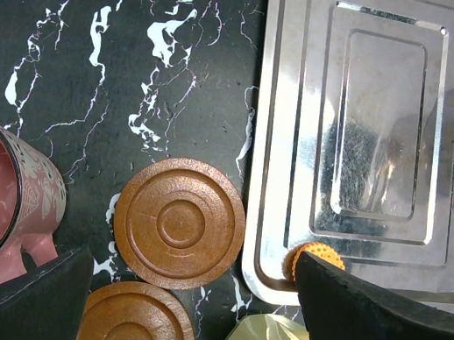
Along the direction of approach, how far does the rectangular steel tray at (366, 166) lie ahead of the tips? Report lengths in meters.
0.163
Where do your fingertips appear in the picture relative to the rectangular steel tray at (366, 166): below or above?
below
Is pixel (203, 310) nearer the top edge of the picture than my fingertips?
no
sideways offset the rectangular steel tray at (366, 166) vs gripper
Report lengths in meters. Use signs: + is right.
+0.163
